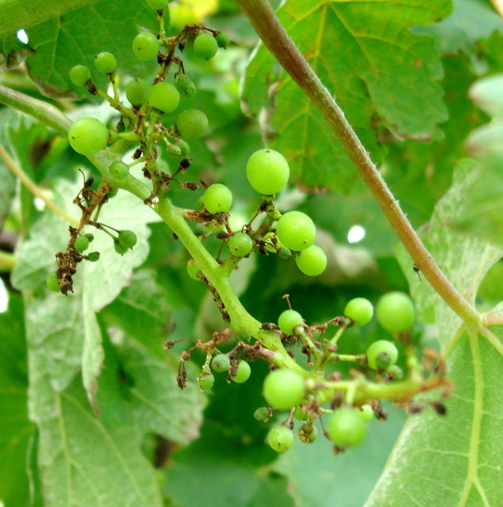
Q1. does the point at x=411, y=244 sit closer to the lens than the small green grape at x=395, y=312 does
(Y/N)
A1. N.

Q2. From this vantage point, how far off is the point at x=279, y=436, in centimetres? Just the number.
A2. 24.3

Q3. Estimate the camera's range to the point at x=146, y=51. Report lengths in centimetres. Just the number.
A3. 27.7

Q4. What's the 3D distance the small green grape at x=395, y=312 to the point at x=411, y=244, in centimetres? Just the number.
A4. 6.5

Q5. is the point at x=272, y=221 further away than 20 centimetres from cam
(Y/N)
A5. Y.

